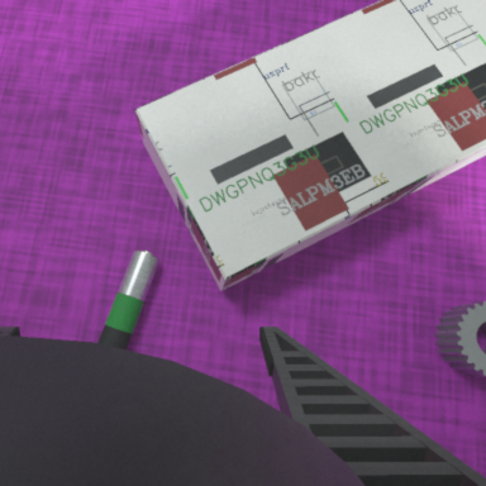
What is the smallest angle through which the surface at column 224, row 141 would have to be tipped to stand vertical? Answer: 90 degrees
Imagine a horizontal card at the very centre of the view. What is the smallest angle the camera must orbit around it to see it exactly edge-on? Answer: 75 degrees
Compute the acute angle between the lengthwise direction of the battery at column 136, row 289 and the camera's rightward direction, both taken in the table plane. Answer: 72 degrees
